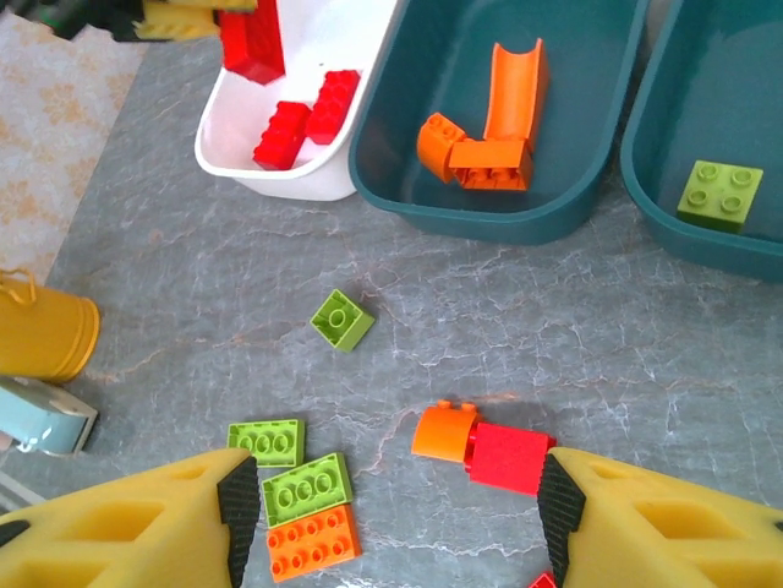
**Question:** Is the width of the small lime brick at pixel 340,321 over 9 centimetres? Yes or no?
**Answer:** no

**Question:** quick one: in the image, would the small lime brick at pixel 340,321 go down or up to get to the green brick at pixel 313,486?
**Answer:** down

